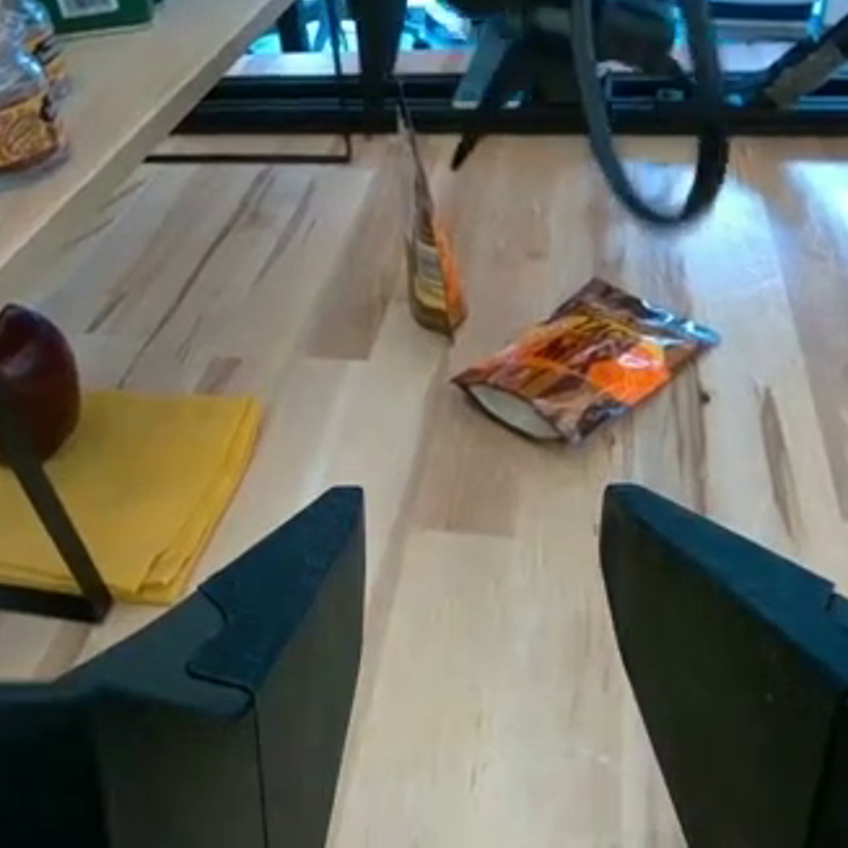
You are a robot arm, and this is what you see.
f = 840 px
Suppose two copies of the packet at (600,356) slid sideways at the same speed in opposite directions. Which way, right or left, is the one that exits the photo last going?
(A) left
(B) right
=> (A) left
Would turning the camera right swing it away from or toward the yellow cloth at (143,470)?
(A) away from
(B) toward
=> (A) away from
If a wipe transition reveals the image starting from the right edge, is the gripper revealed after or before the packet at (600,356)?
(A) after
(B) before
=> (A) after
